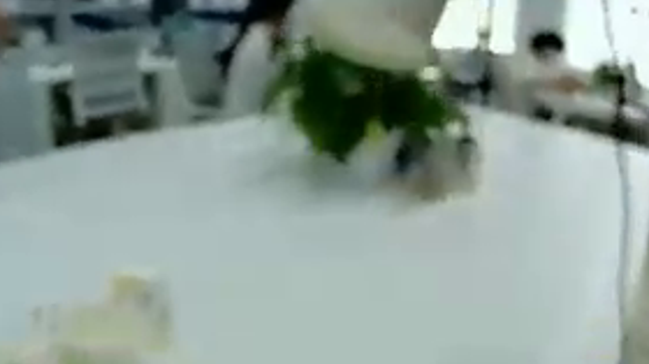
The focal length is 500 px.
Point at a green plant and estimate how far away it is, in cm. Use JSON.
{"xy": [341, 100], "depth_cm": 85.2}
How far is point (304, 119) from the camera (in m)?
0.946
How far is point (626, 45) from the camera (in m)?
4.048
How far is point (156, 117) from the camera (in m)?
3.034
